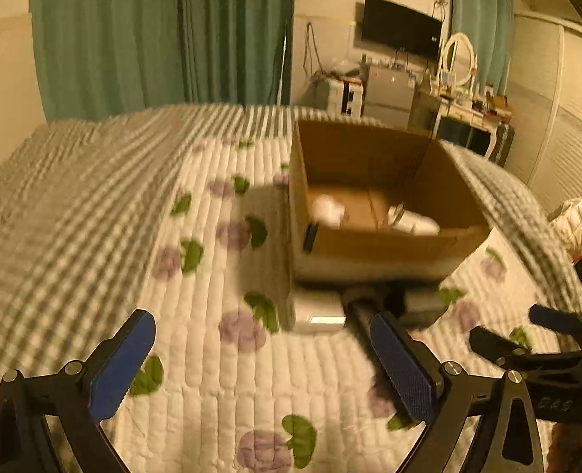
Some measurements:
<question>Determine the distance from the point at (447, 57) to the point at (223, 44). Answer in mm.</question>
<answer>1959 mm.</answer>
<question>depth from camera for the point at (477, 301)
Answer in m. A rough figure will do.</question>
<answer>0.27 m.</answer>
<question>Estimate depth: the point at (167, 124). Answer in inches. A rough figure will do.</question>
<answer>19 in.</answer>
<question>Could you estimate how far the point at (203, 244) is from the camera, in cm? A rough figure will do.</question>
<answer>28 cm.</answer>
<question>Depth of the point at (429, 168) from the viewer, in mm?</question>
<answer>351 mm.</answer>
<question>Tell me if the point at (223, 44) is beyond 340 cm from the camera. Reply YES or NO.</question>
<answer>NO.</answer>
